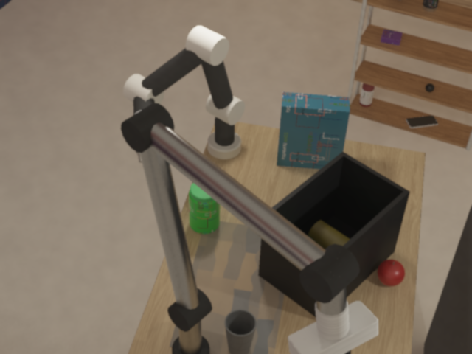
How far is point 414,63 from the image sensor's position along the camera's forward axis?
4.197 meters

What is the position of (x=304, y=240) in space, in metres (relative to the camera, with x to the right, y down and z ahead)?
(0.108, 0.100, 1.233)

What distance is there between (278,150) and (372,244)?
0.462 meters

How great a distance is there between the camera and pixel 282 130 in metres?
2.144

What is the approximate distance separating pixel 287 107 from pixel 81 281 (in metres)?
1.383

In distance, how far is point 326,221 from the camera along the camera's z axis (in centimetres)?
208.2

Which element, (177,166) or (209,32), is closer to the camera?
(177,166)

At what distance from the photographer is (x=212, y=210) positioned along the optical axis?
1984 mm

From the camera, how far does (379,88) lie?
4.031m

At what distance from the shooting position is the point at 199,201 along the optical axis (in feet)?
6.429

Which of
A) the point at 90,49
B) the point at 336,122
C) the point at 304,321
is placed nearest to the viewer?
the point at 304,321

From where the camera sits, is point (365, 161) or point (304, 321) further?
point (365, 161)

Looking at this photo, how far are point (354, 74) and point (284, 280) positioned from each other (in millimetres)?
2019

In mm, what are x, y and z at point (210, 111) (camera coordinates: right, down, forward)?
(-70, -180, 2171)

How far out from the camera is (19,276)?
3.099 meters

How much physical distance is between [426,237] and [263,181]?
1353 mm

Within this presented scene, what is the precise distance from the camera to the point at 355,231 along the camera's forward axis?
2.060 metres
